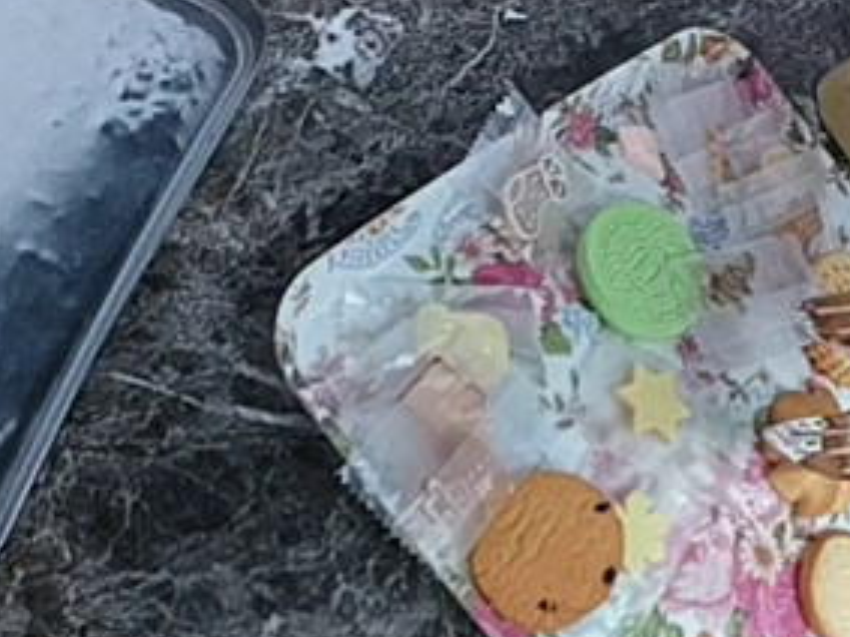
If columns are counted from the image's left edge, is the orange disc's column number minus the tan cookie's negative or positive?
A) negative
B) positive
A

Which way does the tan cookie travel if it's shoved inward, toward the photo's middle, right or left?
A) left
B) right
A

